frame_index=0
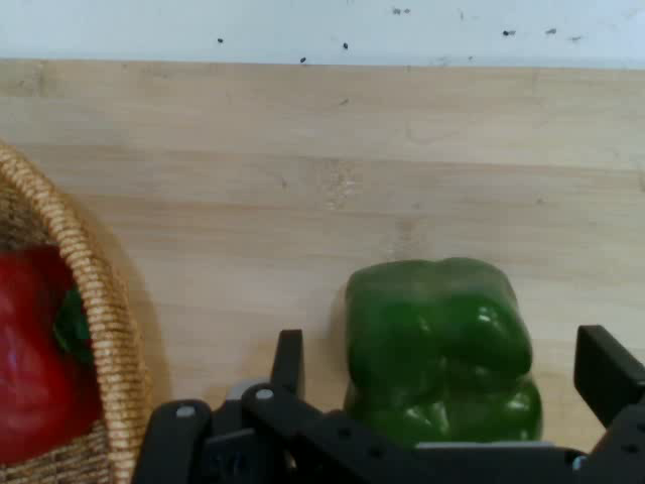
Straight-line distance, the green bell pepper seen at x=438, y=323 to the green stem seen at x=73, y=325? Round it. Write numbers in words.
thirteen centimetres
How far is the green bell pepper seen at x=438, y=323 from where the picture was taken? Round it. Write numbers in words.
seventeen centimetres
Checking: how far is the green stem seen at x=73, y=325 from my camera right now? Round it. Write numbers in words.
twenty-two centimetres
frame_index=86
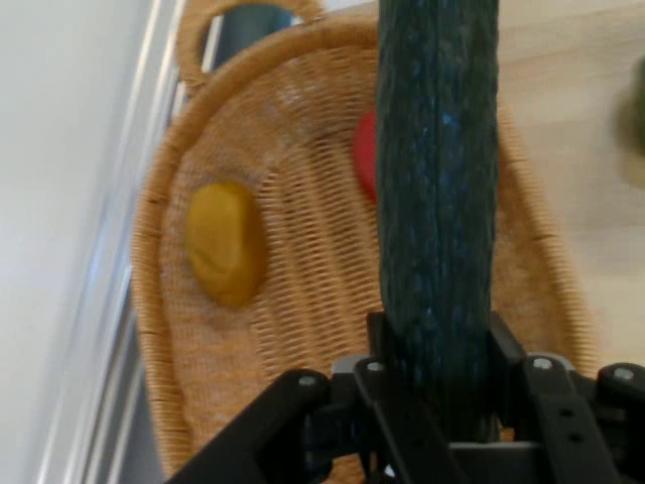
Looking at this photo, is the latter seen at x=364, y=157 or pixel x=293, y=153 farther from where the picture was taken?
pixel x=293, y=153
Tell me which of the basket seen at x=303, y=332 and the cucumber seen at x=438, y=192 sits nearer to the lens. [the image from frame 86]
the cucumber
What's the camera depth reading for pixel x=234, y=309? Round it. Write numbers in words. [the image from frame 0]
twenty-seven centimetres
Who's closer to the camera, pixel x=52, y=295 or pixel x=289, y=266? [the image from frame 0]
pixel x=52, y=295
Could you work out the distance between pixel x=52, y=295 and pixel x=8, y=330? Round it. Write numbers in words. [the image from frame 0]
two centimetres
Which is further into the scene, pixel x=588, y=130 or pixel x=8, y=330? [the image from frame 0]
pixel x=588, y=130
